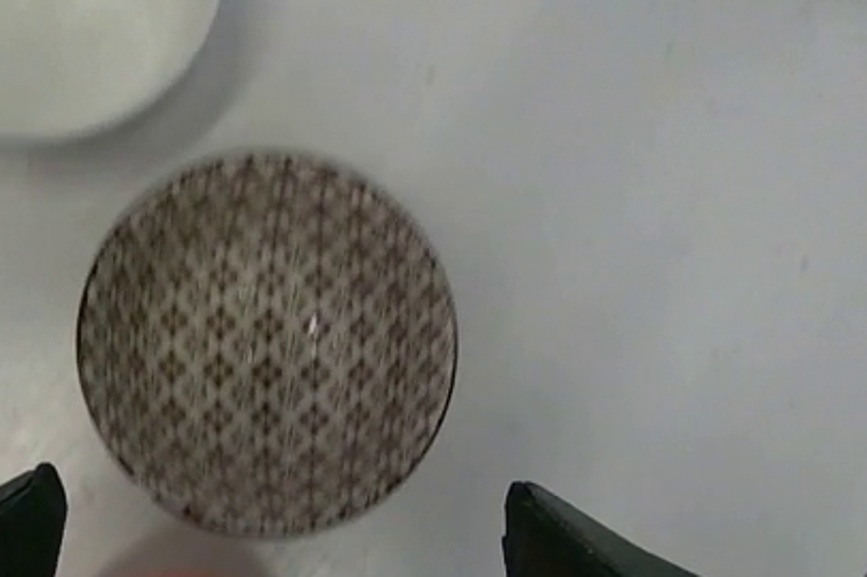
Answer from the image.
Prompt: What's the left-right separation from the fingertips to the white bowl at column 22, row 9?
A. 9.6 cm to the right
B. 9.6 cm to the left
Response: B

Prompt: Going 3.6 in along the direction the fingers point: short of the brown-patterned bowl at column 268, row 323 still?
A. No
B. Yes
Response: B

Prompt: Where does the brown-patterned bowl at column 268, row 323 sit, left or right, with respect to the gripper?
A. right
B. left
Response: B

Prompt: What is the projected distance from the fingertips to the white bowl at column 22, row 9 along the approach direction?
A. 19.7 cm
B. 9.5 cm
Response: A

